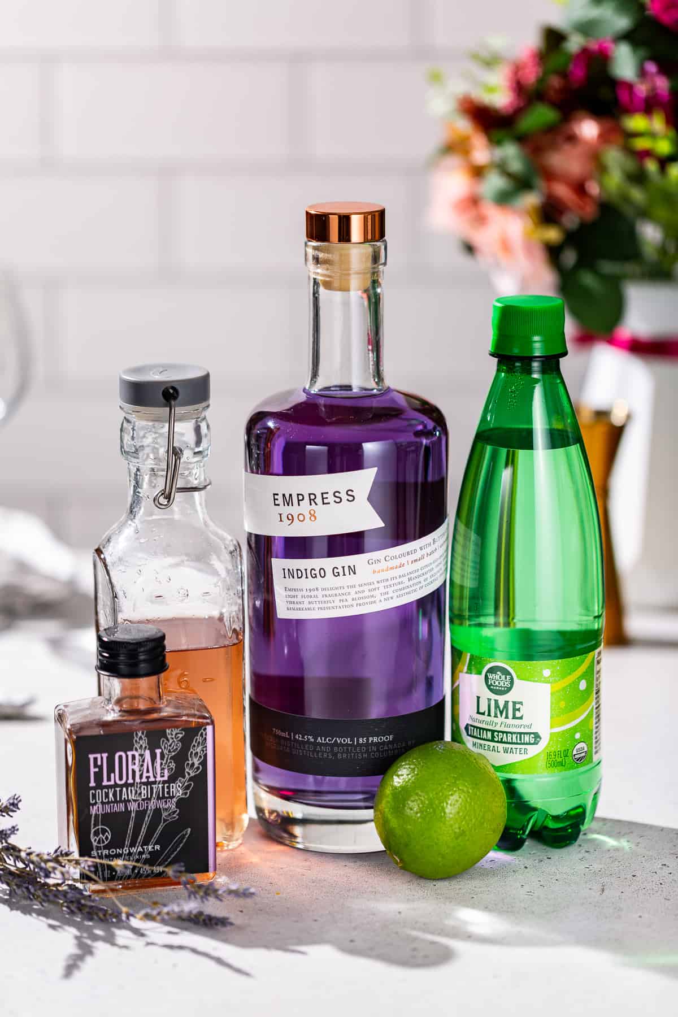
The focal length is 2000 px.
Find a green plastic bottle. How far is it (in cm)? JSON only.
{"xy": [527, 585], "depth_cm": 85.0}
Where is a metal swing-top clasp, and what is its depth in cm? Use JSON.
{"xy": [173, 459], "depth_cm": 81.7}
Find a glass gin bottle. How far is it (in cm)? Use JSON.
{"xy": [342, 559], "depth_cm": 81.3}
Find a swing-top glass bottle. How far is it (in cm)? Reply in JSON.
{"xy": [179, 564], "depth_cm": 83.7}
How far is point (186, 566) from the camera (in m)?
0.84
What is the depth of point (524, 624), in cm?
85.0
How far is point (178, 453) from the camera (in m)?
0.82
